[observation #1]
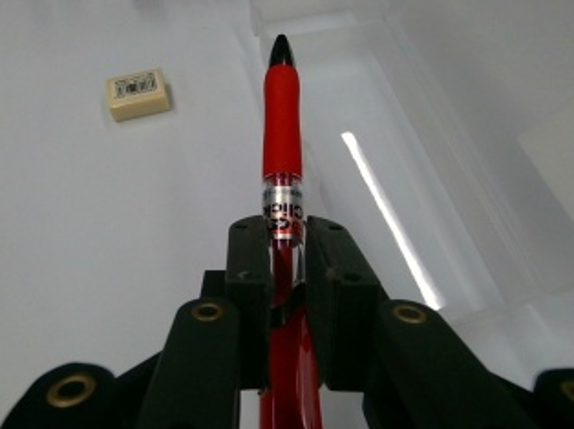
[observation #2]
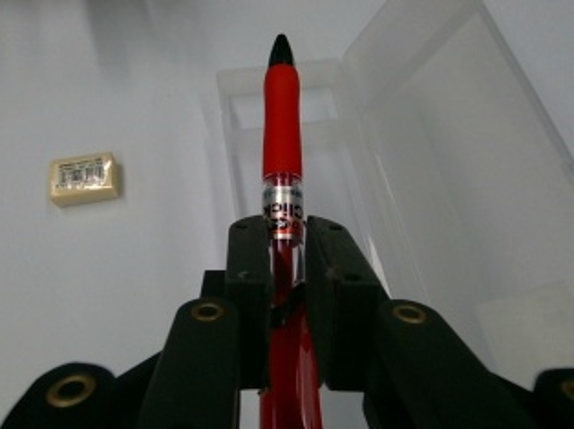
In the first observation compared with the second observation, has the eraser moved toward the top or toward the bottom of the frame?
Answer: Toward the top
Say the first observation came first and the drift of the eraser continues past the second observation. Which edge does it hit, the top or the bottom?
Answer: The bottom
